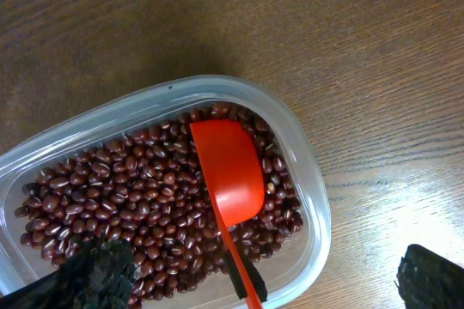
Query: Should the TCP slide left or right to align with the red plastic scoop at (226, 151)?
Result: Should be left.
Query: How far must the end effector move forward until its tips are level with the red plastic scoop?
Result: The red plastic scoop is 6 cm ahead.
